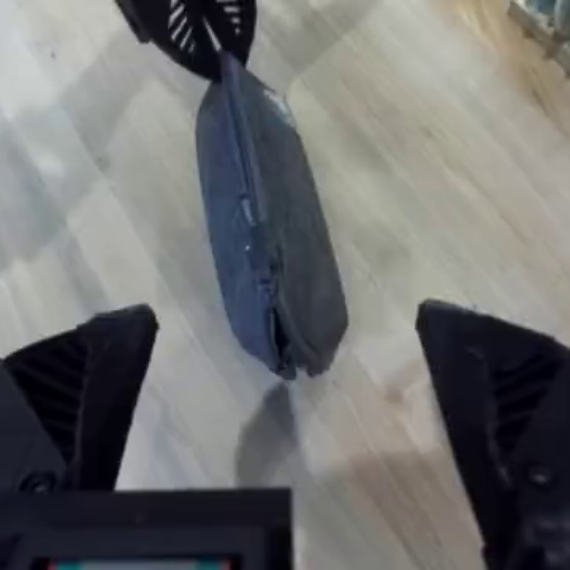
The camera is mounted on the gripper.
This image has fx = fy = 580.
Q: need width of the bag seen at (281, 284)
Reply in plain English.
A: About 0.080 m across.
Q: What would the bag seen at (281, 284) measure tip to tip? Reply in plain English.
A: About 0.214 m.
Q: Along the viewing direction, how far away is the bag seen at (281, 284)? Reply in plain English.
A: Roughly 0.346 m from the viewpoint.
